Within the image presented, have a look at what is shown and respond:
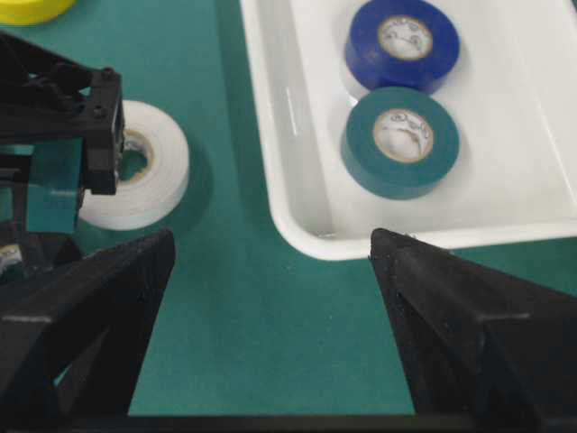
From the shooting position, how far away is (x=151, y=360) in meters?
0.307

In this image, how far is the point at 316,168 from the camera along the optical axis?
14.35 inches

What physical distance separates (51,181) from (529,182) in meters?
0.291

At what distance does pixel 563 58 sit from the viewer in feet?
1.284

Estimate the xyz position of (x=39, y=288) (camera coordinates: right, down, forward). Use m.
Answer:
(-0.044, 0.011, 0.104)

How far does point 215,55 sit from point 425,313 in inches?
12.45

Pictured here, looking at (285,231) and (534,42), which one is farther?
(534,42)

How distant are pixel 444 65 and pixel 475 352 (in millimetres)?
326

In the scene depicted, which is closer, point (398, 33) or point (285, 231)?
point (285, 231)

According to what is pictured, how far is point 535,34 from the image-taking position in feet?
1.355

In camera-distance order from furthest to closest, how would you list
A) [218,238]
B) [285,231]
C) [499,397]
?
[218,238] > [285,231] > [499,397]

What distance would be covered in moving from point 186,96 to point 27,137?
178 mm

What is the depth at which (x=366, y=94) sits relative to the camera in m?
0.367

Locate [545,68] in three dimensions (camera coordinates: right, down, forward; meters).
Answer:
(0.180, -0.109, 0.404)

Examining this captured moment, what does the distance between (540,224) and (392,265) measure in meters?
0.220

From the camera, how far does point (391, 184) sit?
0.345m

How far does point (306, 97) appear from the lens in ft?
1.263

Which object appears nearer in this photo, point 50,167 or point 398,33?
point 50,167

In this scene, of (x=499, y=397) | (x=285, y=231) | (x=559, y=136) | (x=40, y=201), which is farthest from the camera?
(x=559, y=136)

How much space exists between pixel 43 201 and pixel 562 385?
0.646 ft

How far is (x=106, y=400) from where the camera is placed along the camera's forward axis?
0.383ft

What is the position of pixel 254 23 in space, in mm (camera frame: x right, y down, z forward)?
(-18, -121, 352)

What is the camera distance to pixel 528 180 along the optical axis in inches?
14.89
